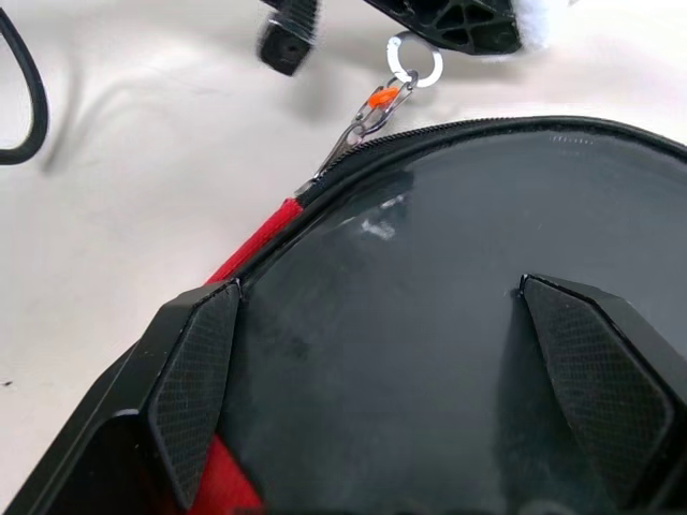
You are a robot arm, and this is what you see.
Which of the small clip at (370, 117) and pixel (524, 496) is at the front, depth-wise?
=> Pixel (524, 496)
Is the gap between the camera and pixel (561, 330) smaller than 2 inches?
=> No
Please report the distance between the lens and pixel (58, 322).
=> ~4.1 inches
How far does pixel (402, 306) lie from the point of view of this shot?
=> ~3.9 inches
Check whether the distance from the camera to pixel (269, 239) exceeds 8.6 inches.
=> No
